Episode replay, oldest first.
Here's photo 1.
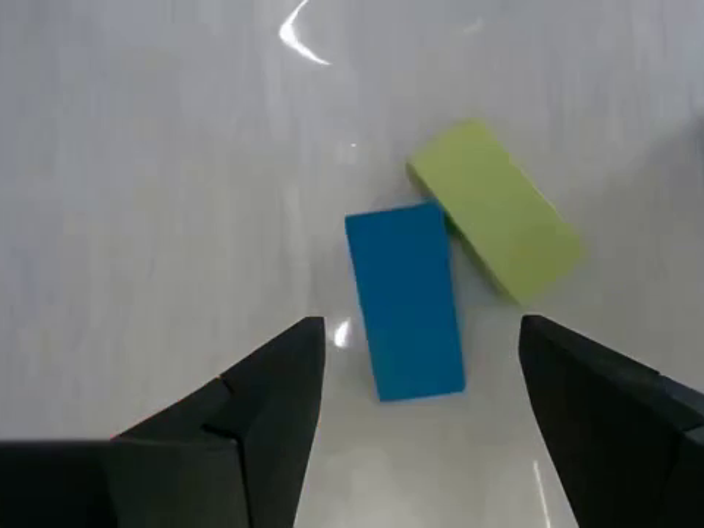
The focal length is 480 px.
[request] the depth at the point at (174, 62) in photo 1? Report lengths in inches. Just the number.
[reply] 8
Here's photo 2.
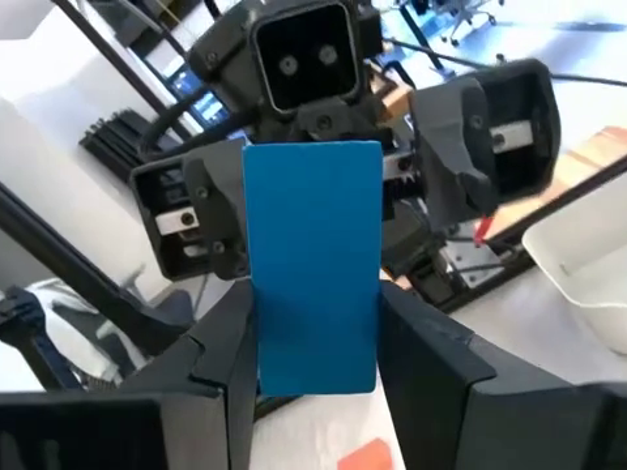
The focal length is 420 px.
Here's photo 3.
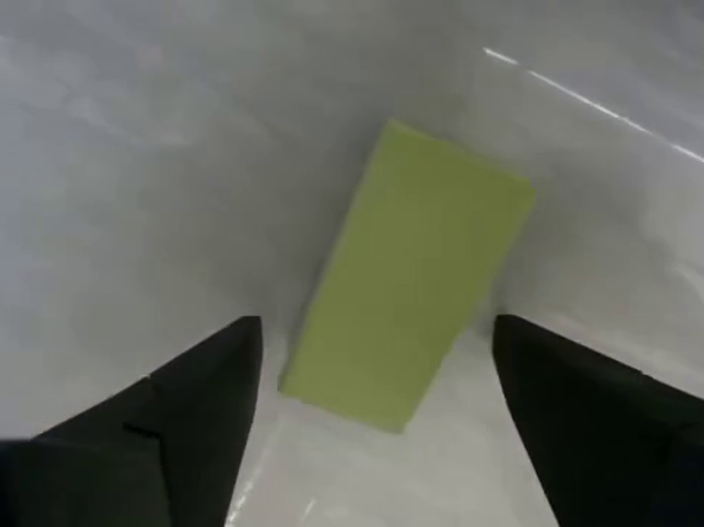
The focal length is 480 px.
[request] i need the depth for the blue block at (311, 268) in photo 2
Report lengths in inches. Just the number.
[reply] 4
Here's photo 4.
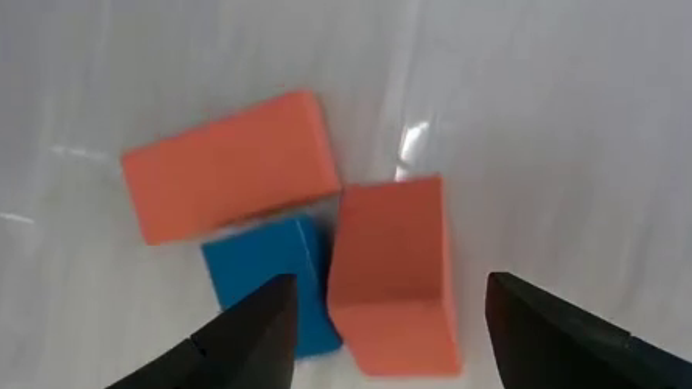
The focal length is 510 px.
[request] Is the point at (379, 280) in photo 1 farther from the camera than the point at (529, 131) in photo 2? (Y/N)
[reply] N.
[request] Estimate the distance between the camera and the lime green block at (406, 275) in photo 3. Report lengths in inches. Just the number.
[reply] 4
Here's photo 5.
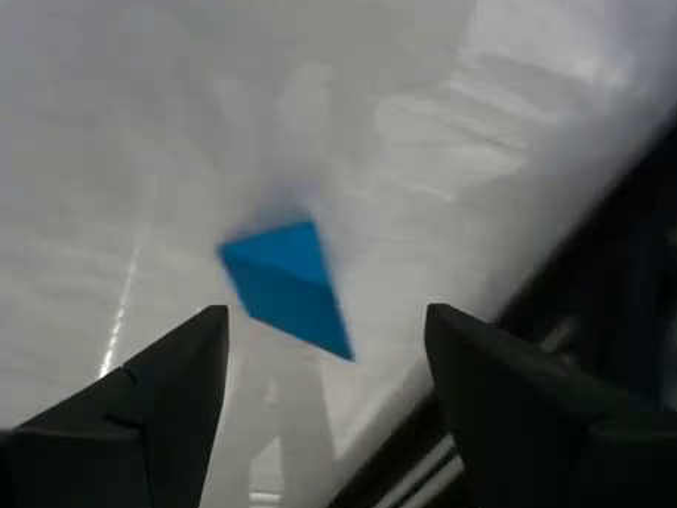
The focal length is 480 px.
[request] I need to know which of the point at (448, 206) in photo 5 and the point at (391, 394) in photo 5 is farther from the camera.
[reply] point at (391, 394) in photo 5
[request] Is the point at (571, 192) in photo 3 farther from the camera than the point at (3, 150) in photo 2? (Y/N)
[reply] N.
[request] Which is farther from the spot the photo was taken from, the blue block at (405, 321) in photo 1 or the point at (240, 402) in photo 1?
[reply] blue block at (405, 321) in photo 1
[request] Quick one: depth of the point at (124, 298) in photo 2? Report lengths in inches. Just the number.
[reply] 22
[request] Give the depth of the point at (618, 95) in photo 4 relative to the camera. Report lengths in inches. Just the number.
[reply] 5
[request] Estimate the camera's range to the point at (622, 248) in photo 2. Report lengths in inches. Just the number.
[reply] 19
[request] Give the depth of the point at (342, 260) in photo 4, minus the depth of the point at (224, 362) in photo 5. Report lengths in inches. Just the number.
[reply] 1
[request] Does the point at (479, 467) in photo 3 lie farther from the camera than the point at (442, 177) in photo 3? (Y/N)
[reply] Y.
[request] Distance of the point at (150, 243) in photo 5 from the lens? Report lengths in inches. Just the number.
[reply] 5
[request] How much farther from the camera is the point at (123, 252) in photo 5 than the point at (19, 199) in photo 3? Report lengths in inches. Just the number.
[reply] 1
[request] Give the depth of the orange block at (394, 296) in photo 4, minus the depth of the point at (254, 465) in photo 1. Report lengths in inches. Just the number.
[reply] 2
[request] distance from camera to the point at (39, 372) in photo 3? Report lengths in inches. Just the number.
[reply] 5
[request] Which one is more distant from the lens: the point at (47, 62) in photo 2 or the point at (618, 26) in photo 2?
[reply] point at (47, 62) in photo 2
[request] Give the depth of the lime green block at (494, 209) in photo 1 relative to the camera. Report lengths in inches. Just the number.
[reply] 6
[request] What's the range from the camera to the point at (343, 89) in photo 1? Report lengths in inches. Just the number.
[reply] 7
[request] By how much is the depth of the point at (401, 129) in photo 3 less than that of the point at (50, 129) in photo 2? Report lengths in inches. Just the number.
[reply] 126
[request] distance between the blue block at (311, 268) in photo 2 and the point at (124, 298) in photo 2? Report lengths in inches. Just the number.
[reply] 22
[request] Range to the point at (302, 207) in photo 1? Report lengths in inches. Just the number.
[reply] 7
